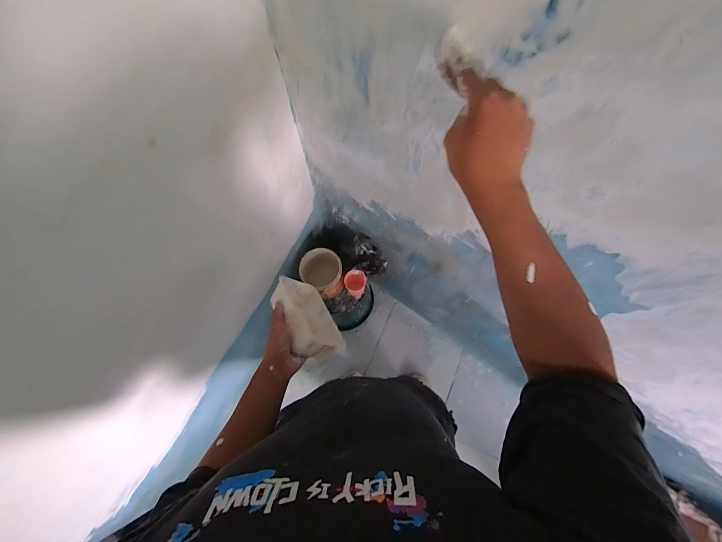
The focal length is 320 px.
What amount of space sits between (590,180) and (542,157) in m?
0.070

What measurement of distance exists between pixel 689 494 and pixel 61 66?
200.5cm

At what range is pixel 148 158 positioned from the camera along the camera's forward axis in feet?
1.645

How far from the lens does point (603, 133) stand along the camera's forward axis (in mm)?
377

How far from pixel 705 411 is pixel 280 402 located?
0.937 metres

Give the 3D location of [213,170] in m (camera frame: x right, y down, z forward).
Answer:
(-0.293, -0.200, 0.628)

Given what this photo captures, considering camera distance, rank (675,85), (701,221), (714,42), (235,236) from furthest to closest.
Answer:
(235,236) > (701,221) > (675,85) > (714,42)

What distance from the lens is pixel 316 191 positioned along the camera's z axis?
1143 millimetres

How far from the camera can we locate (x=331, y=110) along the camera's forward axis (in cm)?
69.5

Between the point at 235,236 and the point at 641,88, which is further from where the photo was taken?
the point at 235,236

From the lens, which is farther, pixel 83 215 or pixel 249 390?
pixel 249 390

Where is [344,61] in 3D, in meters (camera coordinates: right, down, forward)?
(-0.029, -0.364, 0.548)

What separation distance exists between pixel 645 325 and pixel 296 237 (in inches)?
37.95

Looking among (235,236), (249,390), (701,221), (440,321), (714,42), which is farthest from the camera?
(440,321)

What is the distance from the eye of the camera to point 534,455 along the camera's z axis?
304 mm

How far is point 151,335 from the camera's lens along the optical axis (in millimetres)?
640

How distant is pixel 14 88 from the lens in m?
0.296

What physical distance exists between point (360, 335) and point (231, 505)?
4.360ft

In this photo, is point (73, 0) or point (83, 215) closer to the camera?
point (73, 0)

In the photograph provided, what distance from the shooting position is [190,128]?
1.788 feet

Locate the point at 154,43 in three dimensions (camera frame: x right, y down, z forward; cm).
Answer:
(-28.1, -31.0, 43.0)

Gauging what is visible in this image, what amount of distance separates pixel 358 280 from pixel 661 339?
0.817 metres

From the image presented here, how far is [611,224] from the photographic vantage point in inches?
18.51
